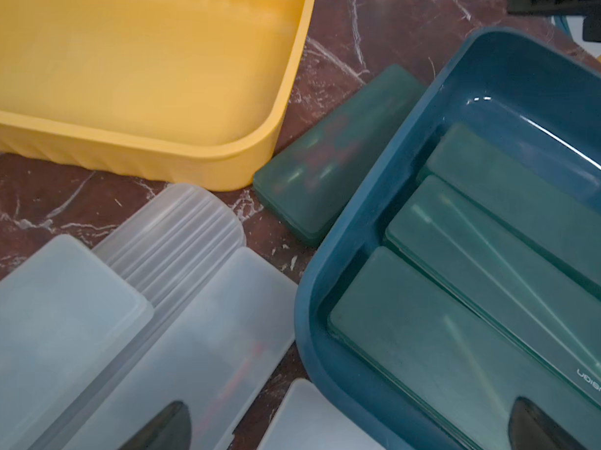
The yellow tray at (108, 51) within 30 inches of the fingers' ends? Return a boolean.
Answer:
true
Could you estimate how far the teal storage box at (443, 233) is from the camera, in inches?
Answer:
10.3
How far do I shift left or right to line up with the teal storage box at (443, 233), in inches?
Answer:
right 2.9
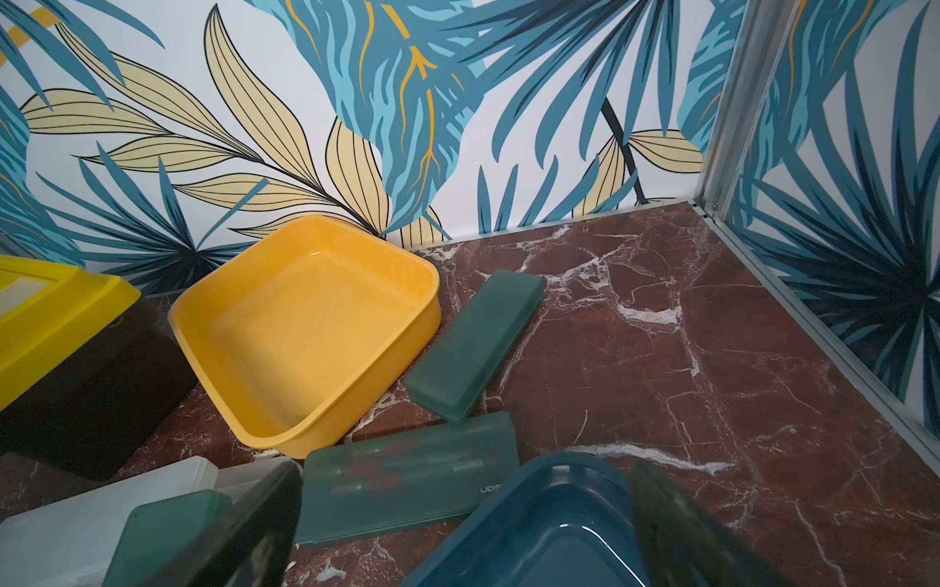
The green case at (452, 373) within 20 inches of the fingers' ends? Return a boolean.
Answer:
true
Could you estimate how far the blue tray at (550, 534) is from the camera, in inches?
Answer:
9.9
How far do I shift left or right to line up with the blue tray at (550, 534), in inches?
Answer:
right 2.6
